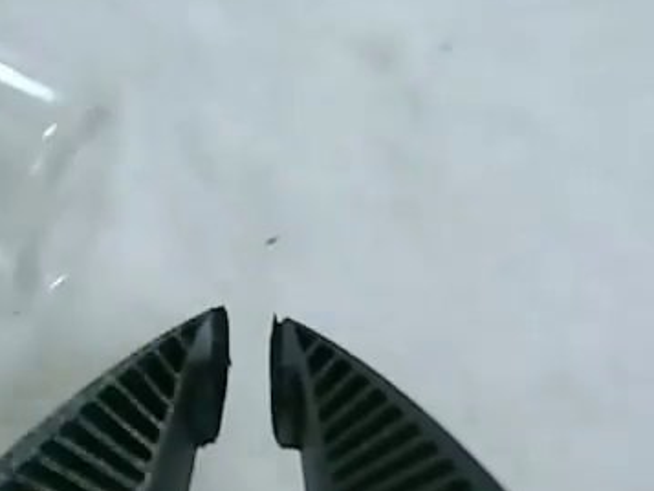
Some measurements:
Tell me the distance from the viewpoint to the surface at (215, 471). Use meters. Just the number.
0.164
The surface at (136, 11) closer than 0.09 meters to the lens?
No.
